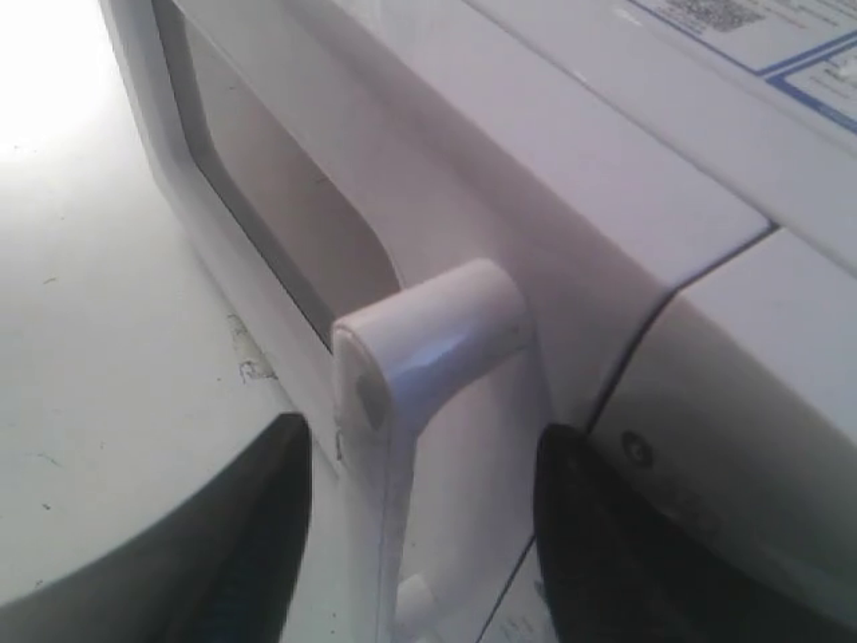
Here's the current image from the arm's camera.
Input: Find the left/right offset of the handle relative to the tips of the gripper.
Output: Right by 0.8 cm.
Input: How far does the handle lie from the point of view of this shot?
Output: 10.3 cm.
